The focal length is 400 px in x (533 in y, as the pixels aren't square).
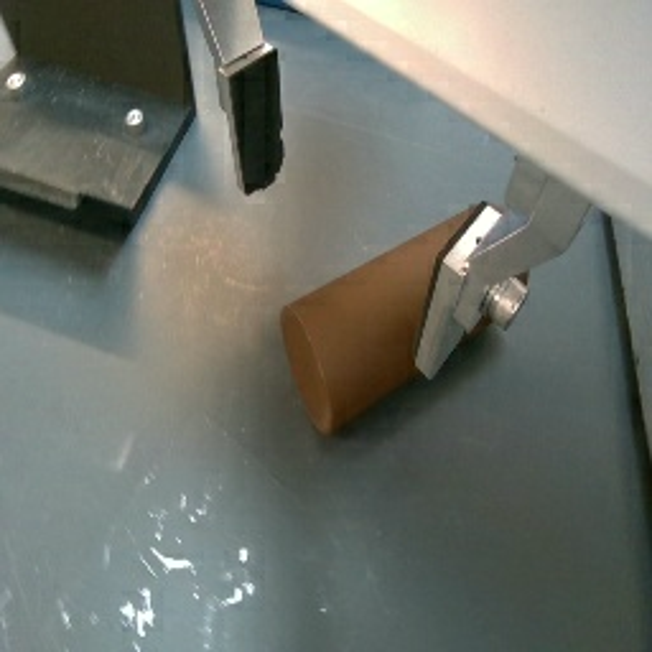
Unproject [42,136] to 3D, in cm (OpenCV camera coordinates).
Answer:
(-15.4, -7.9, 21.9)

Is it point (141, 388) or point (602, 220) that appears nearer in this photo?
point (141, 388)

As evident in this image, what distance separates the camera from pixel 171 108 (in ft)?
0.777

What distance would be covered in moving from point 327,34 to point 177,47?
0.129 m

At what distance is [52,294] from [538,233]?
0.651 feet

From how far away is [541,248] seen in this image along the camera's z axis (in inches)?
3.59

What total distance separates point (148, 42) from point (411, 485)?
0.221 metres

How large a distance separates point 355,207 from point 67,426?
6.25 inches

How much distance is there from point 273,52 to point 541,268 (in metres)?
0.160

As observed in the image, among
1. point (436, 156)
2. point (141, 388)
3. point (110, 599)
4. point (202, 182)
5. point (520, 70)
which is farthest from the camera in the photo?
point (436, 156)

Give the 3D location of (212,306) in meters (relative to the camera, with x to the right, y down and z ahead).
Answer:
(-0.050, -0.007, 0.187)

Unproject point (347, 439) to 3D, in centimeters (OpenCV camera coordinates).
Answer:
(1.2, 3.5, 16.4)

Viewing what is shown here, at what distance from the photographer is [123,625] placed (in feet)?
0.429

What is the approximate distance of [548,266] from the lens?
213mm

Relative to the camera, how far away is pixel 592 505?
159 millimetres

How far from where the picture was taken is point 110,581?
0.136 metres

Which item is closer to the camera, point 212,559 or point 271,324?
point 212,559

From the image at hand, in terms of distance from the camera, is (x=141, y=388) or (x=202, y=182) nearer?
(x=141, y=388)

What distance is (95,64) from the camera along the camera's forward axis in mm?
237

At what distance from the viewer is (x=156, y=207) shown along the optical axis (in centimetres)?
21.1

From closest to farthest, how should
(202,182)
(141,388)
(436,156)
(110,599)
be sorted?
(110,599)
(141,388)
(202,182)
(436,156)

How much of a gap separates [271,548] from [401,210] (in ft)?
0.492

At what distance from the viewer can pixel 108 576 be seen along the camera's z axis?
0.448 feet
